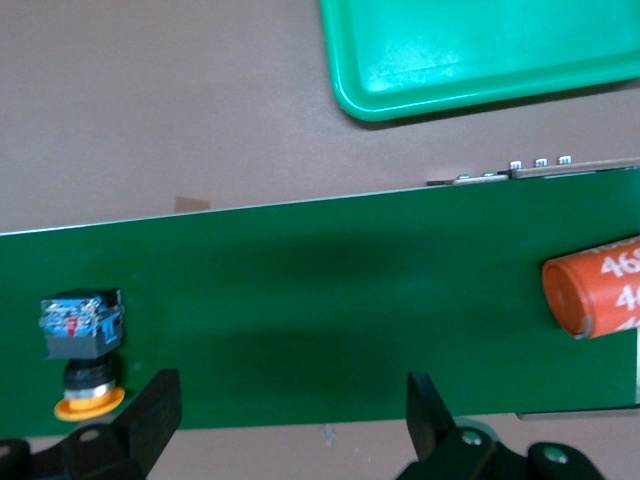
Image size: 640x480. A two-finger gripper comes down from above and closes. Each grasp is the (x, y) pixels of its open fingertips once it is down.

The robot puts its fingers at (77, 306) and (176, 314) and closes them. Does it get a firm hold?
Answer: No

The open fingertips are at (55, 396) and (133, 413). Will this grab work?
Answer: Yes

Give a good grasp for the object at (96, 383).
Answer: [[43, 345], [140, 361]]

